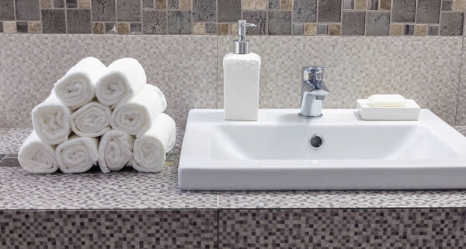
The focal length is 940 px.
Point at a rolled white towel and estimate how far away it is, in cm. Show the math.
Pixel: (154, 145)
Opposite edges: (139, 171), (170, 117)
Apparent size = √((170 − 139)² + (171 − 117)²) = 62 px
Physical size ≈ 11.8 cm
Depth = focal length × physical size / apparent size = 940 × 11.8 / 62 = 178.9 cm
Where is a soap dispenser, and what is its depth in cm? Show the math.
Pixel: (241, 78)
Opposite edges: (241, 120), (242, 20)
Apparent size = √((242 − 241)² + (120 − 20)²) = 100 px
Physical size ≈ 20.1 cm
Depth = focal length × physical size / apparent size = 940 × 20.1 / 100 = 188.9 cm
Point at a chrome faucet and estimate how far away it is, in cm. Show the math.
Pixel: (312, 92)
Opposite edges: (311, 117), (314, 66)
Apparent size = √((314 − 311)² + (117 − 66)²) = 51 px
Physical size ≈ 10.5 cm
Depth = focal length × physical size / apparent size = 940 × 10.5 / 51 = 193.5 cm
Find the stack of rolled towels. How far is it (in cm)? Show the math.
Pixel: (100, 122)
Opposite edges: (22, 144), (165, 106)
Apparent size = √((165 − 22)² + (144 − 106)²) = 148 px
Physical size ≈ 27.4 cm
Depth = focal length × physical size / apparent size = 940 × 27.4 / 148 = 174.0 cm
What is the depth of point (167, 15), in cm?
199.3
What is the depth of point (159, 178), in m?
1.75
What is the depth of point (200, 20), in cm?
199.6
